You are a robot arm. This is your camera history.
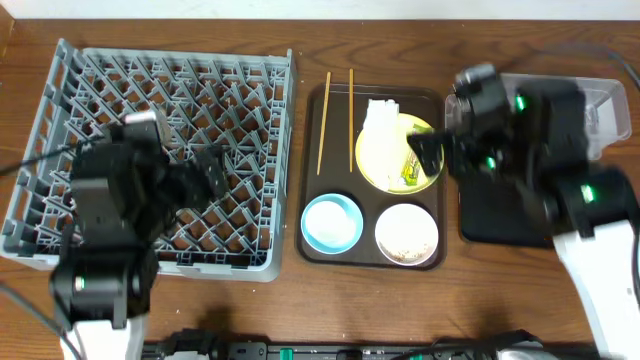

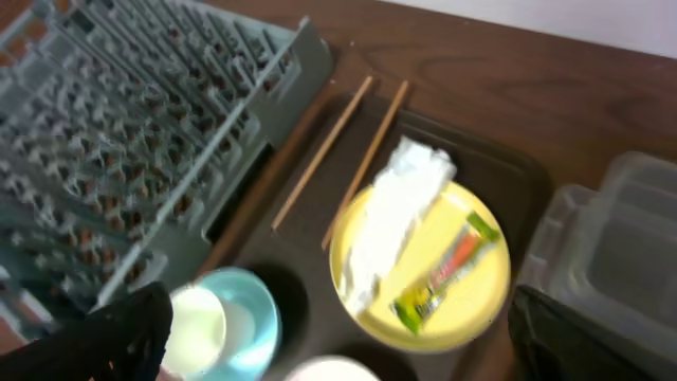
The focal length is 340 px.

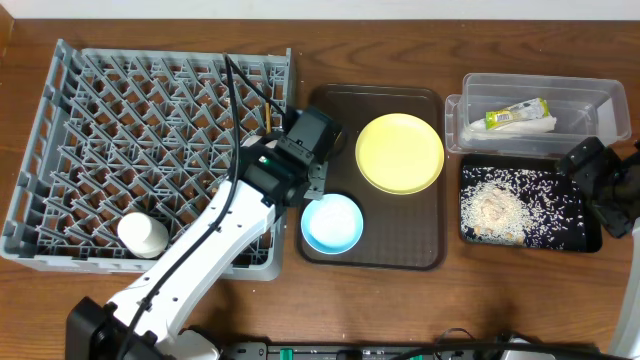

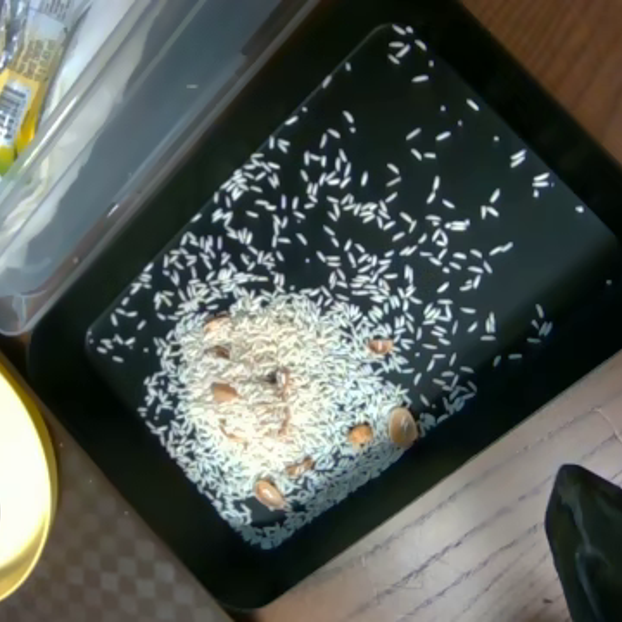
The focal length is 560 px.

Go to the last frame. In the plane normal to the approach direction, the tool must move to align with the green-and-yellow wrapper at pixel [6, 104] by 13.2 cm left and 4.8 cm up.
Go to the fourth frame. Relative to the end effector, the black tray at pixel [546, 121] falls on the right.
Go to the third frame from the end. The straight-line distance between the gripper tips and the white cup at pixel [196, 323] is 27.3 cm.
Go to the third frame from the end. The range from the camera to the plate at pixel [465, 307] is 34.8 cm.
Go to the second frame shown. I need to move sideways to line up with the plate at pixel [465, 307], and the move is 13.2 cm right.
